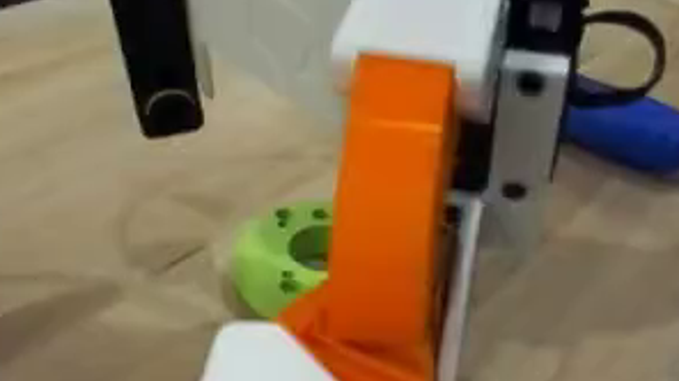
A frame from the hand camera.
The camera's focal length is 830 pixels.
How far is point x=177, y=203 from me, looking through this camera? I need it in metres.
The camera sees point x=177, y=203 at a depth of 0.482 metres.
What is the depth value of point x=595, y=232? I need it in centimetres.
In this image, the depth of point x=595, y=232 is roughly 48.8 centimetres.
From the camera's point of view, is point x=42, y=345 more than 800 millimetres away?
No
